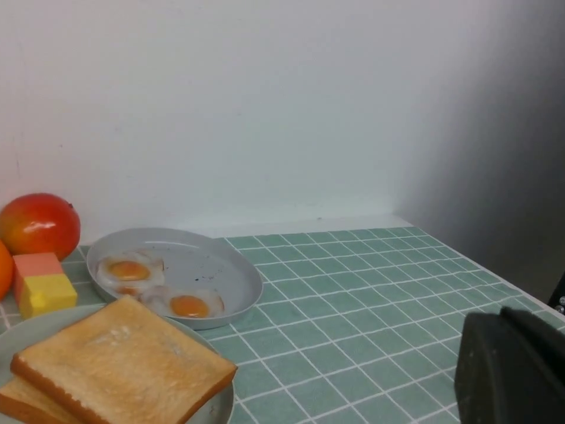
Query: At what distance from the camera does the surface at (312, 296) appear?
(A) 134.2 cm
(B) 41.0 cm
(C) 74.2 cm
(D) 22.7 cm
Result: (C)
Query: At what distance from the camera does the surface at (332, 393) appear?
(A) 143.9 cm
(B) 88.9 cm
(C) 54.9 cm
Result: (C)
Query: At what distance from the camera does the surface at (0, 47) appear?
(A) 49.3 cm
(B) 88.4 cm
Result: (A)
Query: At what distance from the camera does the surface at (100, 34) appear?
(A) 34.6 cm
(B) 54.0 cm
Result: (B)
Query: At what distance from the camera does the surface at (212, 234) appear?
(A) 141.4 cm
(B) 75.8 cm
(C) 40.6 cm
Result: (B)
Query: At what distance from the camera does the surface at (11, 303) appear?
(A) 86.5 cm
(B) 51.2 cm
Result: (B)
